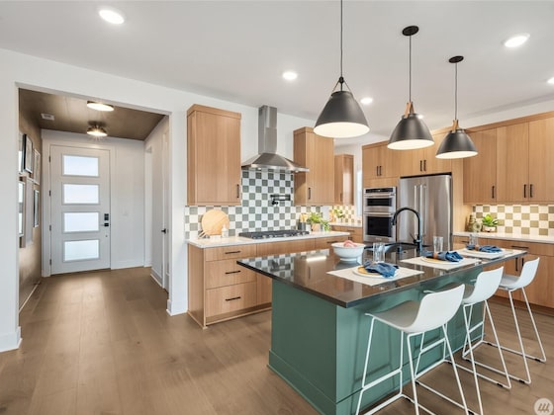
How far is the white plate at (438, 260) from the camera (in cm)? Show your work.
Endpoints: (418, 259), (460, 261)
Actual size ≈ 29.8 cm
Apparent size = √((460 − 418)² + (261 − 259)²) = 42 px
Focal length ≈ 300 px
Depth = focal length × actual size / apparent size = 300 × 29.8 / 42 = 212.9 cm
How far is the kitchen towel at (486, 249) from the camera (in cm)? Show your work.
Endpoints: (466, 248), (502, 249)
Actual size ≈ 31.6 cm
Apparent size = √((502 − 466)² + (249 − 248)²) = 36 px
Depth = focal length × actual size / apparent size = 300 × 31.6 / 36 = 263.3 cm
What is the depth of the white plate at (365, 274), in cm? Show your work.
Endpoints: (351, 270), (396, 275)
Actual size ≈ 26.3 cm
Apparent size = √((396 − 351)² + (275 − 270)²) = 45 px
Depth = focal length × actual size / apparent size = 300 × 26.3 / 45 = 175.3 cm
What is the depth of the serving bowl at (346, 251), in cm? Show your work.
Endpoints: (331, 246), (364, 248)
Actual size ≈ 25.3 cm
Apparent size = √((364 − 331)² + (248 − 246)²) = 33 px
Depth = focal length × actual size / apparent size = 300 × 25.3 / 33 = 230.0 cm
